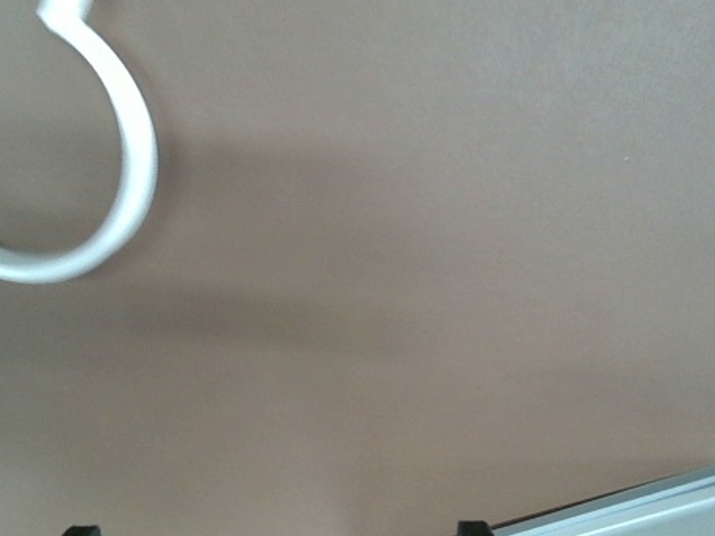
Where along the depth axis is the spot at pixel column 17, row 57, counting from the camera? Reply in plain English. About 34.2 cm from the camera.
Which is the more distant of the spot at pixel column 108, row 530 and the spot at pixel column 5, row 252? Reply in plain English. The spot at pixel column 108, row 530 is the more distant one.
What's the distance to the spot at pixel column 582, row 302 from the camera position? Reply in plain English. About 38.2 cm from the camera.
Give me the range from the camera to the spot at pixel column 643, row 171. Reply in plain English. I'd say 35.9 cm.
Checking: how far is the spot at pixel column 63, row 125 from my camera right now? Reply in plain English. 35.3 cm, roughly.
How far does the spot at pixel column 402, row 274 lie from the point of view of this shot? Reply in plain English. Roughly 37.8 cm.
